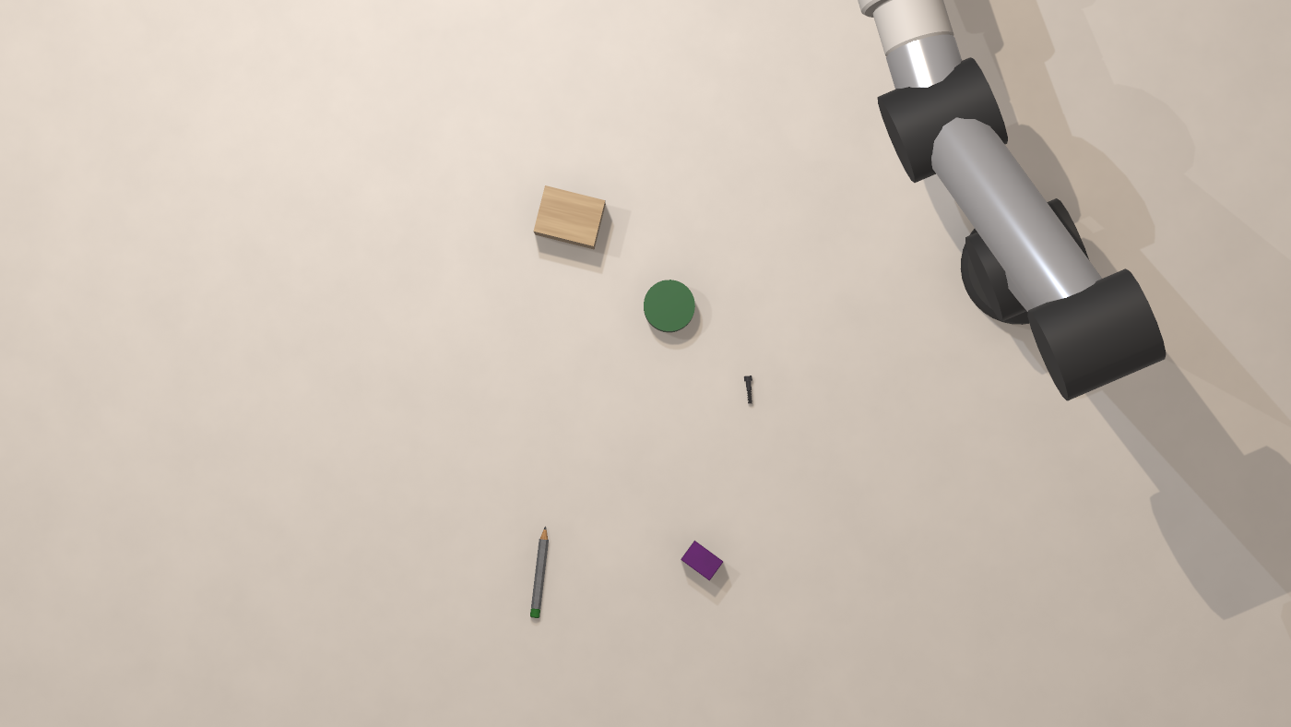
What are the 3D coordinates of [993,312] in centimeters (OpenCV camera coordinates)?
(32.7, -4.8, 320.2)

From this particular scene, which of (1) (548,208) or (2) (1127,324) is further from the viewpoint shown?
(1) (548,208)

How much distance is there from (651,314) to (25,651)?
0.673m

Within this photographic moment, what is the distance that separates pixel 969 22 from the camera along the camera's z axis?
3.246 meters

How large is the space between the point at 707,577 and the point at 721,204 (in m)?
0.354

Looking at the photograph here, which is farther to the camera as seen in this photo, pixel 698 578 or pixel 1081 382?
pixel 698 578

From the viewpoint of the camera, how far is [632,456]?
3.230 meters

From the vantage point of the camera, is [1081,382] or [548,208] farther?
[548,208]

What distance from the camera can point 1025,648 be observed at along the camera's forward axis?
3.223m

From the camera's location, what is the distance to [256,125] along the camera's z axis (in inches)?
127.66

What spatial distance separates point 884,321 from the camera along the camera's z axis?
10.614 feet

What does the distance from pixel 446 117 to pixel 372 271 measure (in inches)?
6.41

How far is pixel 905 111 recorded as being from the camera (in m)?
3.044

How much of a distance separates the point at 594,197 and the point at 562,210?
0.032m

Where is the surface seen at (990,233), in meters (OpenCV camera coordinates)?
(0.303, -0.114, 2.989)

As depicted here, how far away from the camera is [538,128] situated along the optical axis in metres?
3.242

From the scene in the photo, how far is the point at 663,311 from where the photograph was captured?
3209 mm
